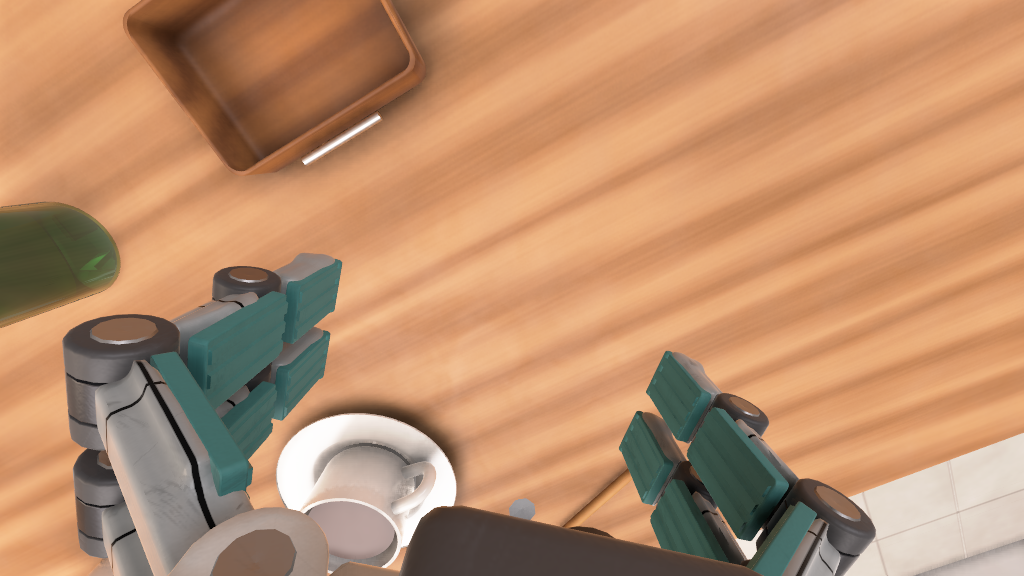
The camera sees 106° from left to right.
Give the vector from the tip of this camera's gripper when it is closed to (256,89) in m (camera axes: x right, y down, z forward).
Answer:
(-0.167, -0.163, 0.117)

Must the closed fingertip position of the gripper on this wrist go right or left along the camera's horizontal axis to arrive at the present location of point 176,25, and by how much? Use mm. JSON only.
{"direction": "left", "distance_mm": 203}

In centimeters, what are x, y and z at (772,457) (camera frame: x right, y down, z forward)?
(6.6, 4.3, 9.9)

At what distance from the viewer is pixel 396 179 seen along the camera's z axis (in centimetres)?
29.1

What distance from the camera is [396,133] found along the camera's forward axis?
11.01 inches

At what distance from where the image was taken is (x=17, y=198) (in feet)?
0.951

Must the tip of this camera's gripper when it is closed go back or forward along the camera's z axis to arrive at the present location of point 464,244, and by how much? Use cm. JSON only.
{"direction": "forward", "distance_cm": 16.1}

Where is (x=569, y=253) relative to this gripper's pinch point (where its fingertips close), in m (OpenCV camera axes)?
(0.053, -0.056, 0.165)

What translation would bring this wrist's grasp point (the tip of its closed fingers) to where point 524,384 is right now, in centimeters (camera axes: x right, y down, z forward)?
(1.8, 6.0, 20.6)

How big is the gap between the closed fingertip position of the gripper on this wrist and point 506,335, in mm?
190

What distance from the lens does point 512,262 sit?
1.030 ft

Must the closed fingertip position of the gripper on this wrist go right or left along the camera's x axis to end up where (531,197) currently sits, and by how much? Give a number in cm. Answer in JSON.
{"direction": "right", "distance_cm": 2.2}

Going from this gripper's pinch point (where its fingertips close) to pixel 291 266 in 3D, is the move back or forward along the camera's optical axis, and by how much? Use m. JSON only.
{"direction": "back", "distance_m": 0.030}

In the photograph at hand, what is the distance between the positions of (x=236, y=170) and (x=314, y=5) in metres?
0.117

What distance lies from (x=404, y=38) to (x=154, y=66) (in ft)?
0.483

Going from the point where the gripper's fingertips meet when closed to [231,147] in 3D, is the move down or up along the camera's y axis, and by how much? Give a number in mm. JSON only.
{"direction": "up", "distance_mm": 121}

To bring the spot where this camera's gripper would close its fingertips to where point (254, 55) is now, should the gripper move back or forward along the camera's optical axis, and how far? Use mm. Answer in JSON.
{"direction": "forward", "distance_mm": 110}

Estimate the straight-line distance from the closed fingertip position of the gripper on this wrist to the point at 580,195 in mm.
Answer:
189

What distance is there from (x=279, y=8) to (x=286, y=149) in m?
0.093

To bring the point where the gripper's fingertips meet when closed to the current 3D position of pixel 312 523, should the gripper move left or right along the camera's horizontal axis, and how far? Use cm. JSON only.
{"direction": "left", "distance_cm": 1.8}
